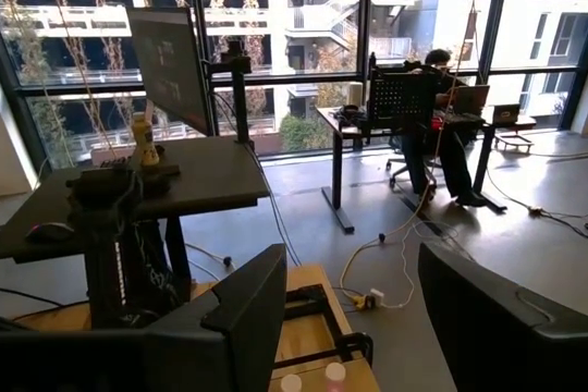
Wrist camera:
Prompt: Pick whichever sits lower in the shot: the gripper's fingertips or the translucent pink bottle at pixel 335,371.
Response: the translucent pink bottle at pixel 335,371

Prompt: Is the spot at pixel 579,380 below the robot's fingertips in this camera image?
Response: yes

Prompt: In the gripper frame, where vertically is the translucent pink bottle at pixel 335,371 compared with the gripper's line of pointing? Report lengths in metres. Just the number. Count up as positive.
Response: -0.329

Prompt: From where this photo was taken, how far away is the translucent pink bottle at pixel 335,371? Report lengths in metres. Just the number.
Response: 0.471

